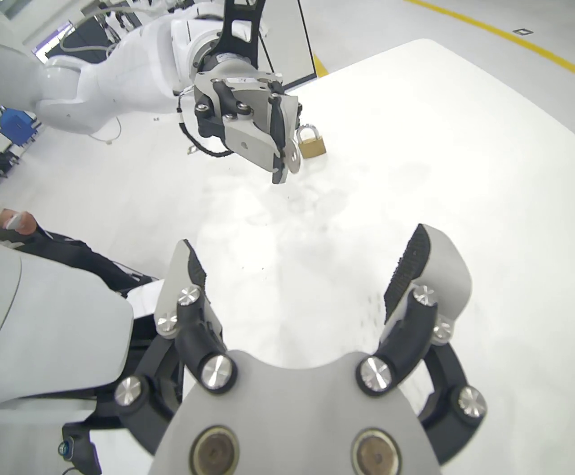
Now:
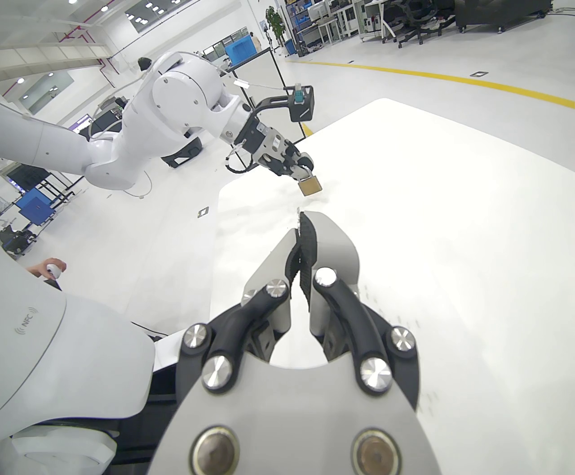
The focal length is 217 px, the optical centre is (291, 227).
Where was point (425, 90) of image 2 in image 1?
[462, 37]
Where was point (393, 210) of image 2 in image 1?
[427, 197]
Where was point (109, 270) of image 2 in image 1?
[94, 202]
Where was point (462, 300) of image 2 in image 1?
[495, 333]
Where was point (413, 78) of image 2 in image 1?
[452, 20]
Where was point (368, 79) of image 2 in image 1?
[399, 11]
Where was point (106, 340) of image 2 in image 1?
[74, 307]
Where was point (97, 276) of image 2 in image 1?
[81, 207]
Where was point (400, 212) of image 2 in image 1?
[436, 201]
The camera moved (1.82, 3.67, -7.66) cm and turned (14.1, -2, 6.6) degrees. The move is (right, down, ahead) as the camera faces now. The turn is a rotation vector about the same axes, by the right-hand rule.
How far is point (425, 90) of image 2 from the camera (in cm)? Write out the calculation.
Match in image 1: (462, 37)
Lens distortion: too large to triangulate
Estimated depth ≈ 207.6 cm
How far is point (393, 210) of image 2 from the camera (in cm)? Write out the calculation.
Match in image 1: (427, 197)
Lens distortion: small
Corrected for the turn = (427, 197) rotated by (-14.1, 2, -6.6) degrees = (435, 234)
Shift in x = 435 − 393 = 42 px
Pixels from centre = 435 − 291 = 144 px
Depth = (focal length × move right − pixels from centre × move ahead) ÷ shift = (217 × 1.82 − 144 × (-7.66)) ÷ 42 = (394.94 − (-1103.04)) ÷ 42 = 1497.98 ÷ 42 = 35.7 cm
